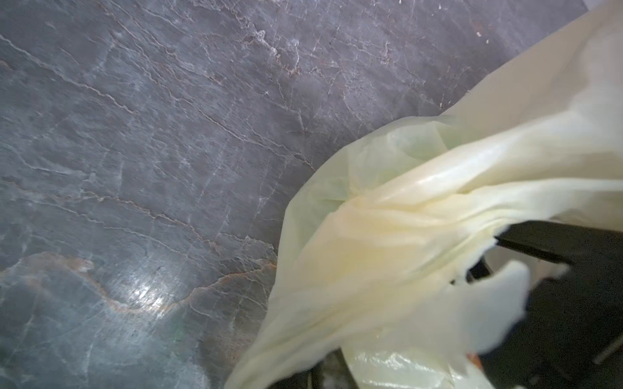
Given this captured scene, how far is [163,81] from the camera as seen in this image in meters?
0.132

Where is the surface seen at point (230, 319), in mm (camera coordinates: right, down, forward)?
(-47, 73, 128)

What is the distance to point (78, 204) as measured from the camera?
0.112 m

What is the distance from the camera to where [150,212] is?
121 millimetres

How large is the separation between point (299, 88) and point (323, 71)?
0.026 m

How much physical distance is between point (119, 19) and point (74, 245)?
0.403ft

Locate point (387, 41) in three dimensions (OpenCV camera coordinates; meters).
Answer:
(0.070, -0.124, 0.196)

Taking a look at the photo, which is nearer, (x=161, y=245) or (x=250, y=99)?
(x=161, y=245)

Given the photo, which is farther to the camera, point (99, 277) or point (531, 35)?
point (531, 35)

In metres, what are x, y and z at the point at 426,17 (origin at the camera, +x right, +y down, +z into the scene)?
(0.118, -0.161, 0.218)

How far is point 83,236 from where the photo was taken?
0.364 ft

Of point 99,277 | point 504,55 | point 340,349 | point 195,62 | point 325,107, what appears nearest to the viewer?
point 340,349

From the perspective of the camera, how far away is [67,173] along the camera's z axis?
11.2 cm

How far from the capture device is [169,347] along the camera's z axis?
11.7 centimetres

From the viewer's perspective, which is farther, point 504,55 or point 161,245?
point 504,55

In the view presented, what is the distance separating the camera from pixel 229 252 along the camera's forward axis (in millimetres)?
132

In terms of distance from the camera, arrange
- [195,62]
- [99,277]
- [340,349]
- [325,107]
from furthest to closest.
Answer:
[325,107], [195,62], [99,277], [340,349]

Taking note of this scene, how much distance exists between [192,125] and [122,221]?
2.48 inches

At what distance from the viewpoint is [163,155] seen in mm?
127

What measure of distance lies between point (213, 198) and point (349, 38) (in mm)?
163

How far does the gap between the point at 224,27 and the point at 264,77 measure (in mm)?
40

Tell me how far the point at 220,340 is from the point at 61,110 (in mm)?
145

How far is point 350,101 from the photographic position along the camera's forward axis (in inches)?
6.88
